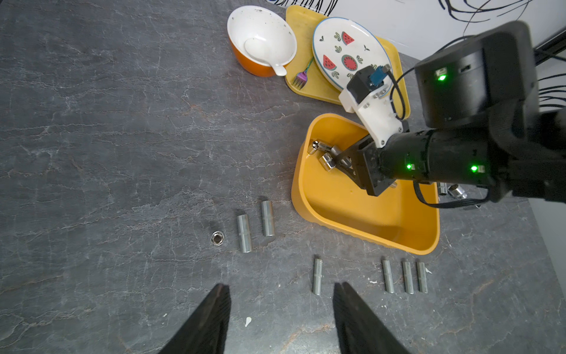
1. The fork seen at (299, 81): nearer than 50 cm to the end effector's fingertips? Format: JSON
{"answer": true}
